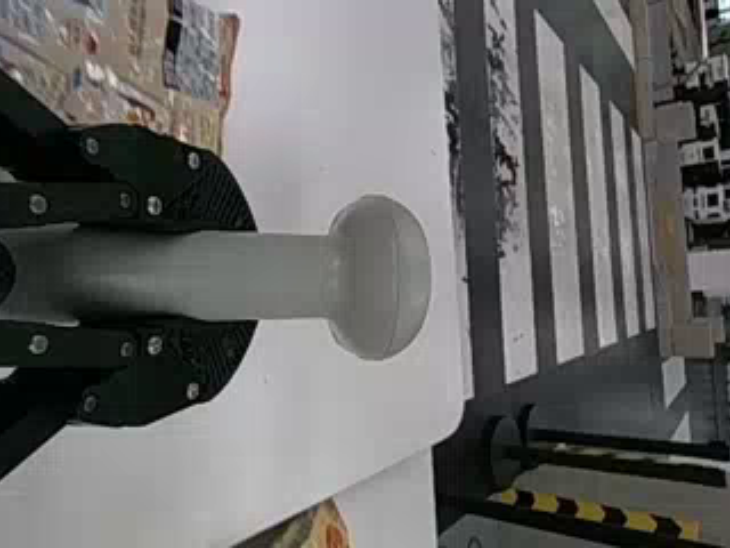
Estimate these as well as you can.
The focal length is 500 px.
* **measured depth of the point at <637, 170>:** 5.3 meters
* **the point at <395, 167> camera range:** 0.5 meters
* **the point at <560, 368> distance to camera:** 2.9 meters
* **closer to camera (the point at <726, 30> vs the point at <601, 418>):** the point at <601, 418>
